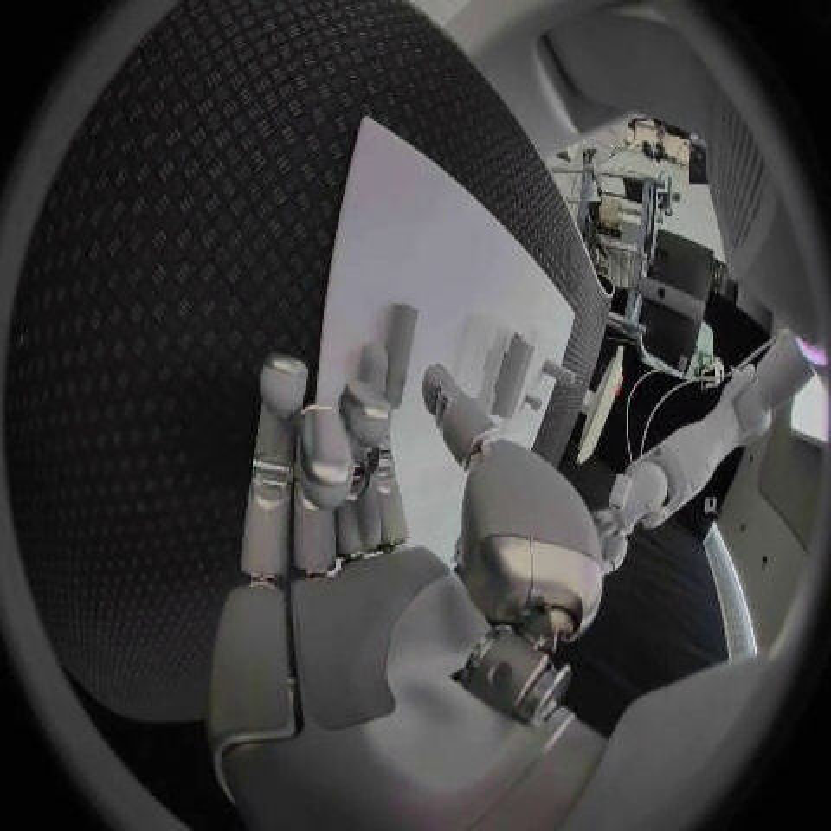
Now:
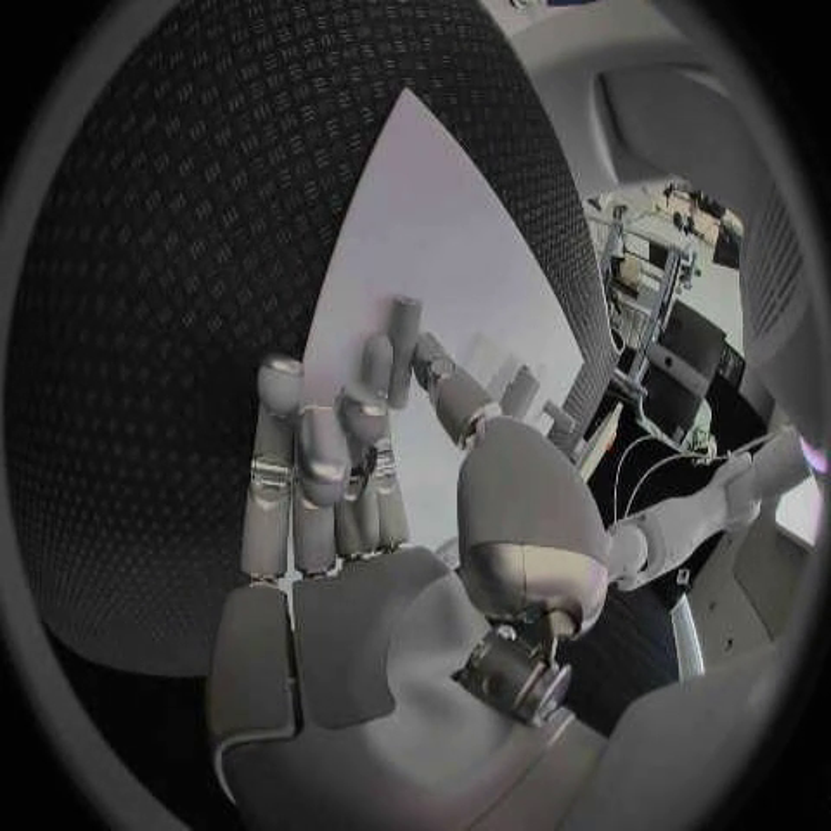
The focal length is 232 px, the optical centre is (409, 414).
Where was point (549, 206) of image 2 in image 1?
[519, 185]
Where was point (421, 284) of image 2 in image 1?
[415, 288]
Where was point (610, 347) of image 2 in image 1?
[600, 294]
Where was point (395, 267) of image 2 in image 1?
[391, 279]
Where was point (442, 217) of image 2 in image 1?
[424, 225]
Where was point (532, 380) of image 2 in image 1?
[526, 345]
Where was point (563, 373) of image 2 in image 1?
[557, 331]
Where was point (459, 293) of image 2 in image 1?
[449, 286]
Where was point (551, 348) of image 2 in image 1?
[541, 312]
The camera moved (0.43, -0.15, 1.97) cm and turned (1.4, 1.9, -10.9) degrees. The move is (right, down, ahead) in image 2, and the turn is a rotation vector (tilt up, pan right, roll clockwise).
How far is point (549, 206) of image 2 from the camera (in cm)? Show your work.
Match in image 1: (519, 185)
Lens distortion: too large to triangulate
Depth ≈ 14.7 cm
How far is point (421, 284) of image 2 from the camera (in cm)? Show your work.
Match in image 1: (415, 288)
Lens distortion: too large to triangulate
Depth ≈ 12.4 cm
